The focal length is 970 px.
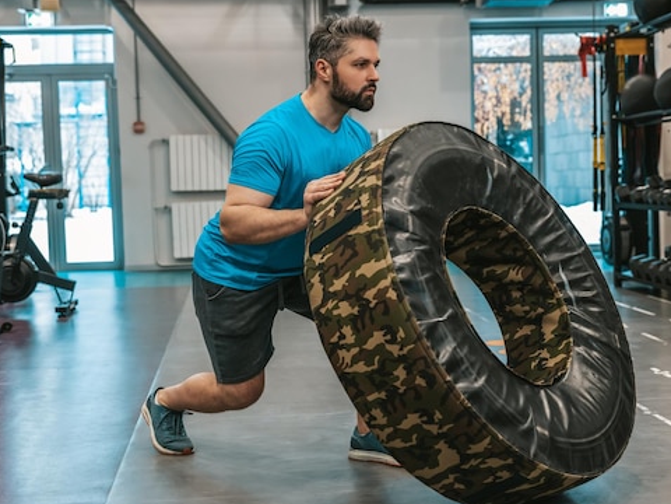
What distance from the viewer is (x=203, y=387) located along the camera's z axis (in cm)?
297

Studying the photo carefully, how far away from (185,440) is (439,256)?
126 cm

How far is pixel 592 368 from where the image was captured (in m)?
2.60

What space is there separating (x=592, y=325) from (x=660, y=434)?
2.62 feet

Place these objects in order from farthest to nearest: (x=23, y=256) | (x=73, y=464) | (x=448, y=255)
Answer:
(x=23, y=256) → (x=73, y=464) → (x=448, y=255)

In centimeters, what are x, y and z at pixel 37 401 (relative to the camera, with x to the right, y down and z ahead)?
(-136, 68, 440)

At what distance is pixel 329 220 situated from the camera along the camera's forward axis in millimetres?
2434

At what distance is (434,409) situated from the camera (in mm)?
2230

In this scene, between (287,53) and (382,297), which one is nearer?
(382,297)

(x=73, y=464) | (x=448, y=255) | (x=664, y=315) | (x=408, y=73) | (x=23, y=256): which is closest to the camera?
(x=448, y=255)

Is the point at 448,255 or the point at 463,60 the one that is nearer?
the point at 448,255

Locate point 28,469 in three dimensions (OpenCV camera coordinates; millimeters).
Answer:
(-1057, 749, 3327)

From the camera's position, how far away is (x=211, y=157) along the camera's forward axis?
1045 cm

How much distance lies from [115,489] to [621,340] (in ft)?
5.03

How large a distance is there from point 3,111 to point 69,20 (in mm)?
2612

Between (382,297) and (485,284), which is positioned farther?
(485,284)

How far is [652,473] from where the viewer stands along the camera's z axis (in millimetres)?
2837

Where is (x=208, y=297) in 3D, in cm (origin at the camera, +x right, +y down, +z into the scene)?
(-38, 13, 287)

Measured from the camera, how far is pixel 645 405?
3.73m

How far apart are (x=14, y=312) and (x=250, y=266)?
16.8 ft

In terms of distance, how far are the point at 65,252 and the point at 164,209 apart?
1.28 metres

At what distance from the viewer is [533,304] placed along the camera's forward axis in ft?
9.29

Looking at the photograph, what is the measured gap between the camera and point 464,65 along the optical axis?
10.6m
